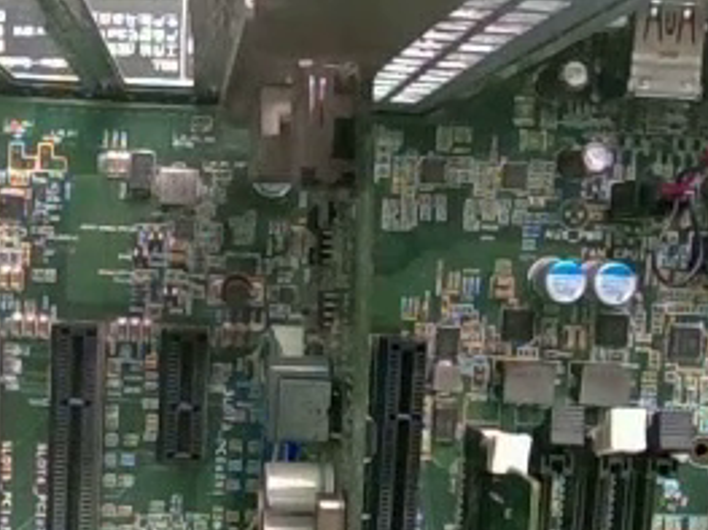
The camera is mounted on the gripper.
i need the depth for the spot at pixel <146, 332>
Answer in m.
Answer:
0.205 m
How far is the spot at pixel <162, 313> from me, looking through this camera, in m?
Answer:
0.205 m
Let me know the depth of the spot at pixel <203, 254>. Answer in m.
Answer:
0.207 m
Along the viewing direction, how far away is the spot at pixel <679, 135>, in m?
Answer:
0.218 m
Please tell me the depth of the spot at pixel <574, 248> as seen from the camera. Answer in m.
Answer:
0.217 m
